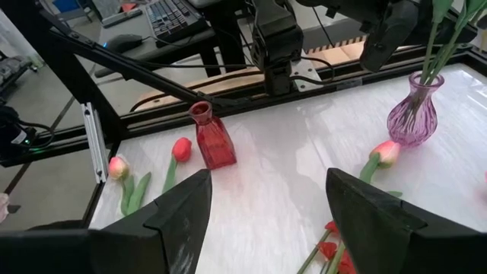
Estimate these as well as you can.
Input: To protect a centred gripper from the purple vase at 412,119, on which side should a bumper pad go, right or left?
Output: right
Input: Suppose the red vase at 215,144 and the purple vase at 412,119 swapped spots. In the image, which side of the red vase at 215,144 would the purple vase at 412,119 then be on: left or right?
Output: left
